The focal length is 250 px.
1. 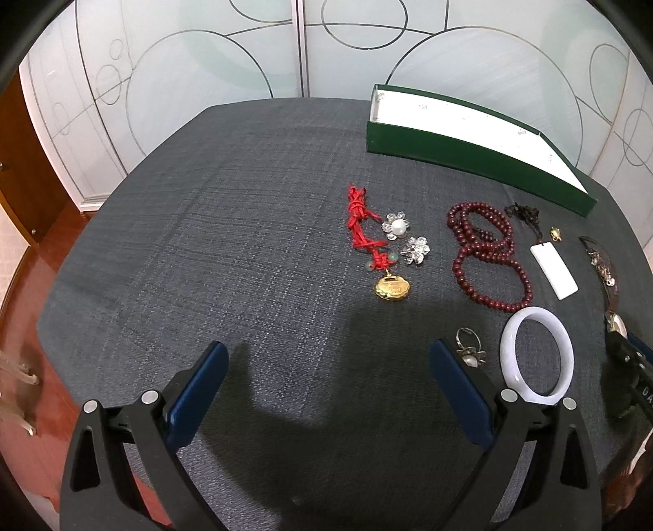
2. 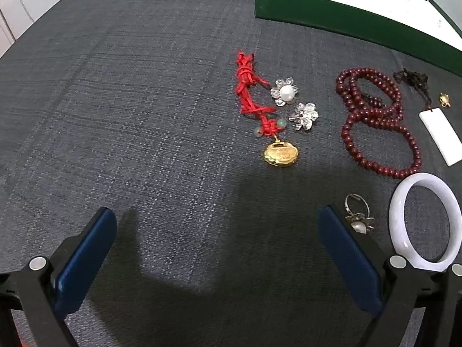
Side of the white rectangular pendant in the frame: right.
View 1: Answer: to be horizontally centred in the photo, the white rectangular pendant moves left.
